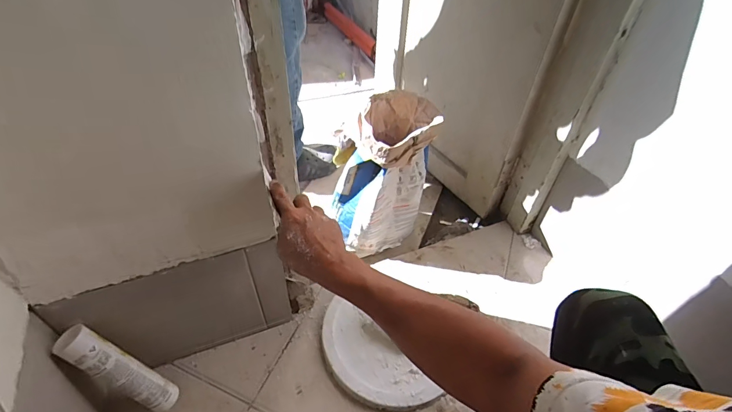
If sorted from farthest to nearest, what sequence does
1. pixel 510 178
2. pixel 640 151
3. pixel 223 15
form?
pixel 510 178 → pixel 640 151 → pixel 223 15

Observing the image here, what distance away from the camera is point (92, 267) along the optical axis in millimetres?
567

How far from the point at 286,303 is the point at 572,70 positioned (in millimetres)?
815

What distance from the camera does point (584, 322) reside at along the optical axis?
458 mm

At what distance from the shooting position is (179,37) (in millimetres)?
431

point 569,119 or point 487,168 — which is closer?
point 569,119

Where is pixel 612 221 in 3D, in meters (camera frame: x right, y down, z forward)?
(0.582, 0.036, 0.893)

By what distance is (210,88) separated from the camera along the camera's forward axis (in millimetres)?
466

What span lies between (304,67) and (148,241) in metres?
1.568

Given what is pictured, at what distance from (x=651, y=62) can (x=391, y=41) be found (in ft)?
2.750

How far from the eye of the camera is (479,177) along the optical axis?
3.905 ft

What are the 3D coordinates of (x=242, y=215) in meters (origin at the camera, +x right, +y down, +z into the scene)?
(-0.200, 0.015, 0.611)

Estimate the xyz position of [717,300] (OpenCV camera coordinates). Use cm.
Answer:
(64.8, 17.4, 69.6)

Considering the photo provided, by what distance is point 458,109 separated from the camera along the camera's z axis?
3.864ft

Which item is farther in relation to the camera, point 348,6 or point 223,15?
point 348,6

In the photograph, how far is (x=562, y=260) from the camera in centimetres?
107.2

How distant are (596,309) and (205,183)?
0.548 metres

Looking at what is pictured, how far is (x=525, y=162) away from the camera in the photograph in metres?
1.060

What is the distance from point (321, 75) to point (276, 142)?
1.505 metres

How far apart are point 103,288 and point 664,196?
1.017 meters

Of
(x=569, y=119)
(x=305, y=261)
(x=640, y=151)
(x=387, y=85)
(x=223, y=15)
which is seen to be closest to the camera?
(x=223, y=15)

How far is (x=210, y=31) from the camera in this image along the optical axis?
427 millimetres

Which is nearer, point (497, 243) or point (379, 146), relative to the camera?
point (379, 146)
